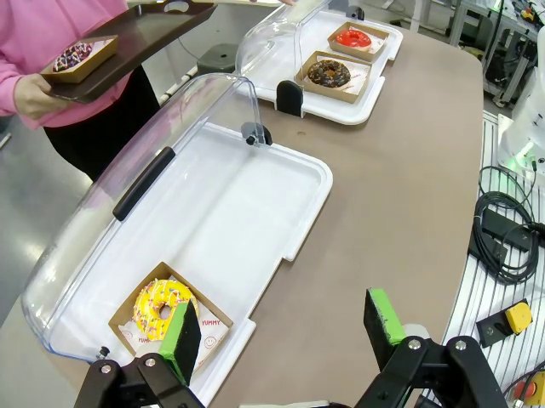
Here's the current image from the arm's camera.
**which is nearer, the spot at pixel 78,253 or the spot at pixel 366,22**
The spot at pixel 78,253

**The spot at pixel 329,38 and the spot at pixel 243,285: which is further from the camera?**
The spot at pixel 329,38

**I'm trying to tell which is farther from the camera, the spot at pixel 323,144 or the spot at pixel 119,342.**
The spot at pixel 323,144

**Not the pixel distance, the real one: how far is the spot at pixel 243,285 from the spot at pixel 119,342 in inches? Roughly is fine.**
8 inches

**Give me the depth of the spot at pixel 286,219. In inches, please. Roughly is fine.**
19 inches

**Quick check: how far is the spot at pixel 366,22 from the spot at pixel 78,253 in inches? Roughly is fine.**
35 inches

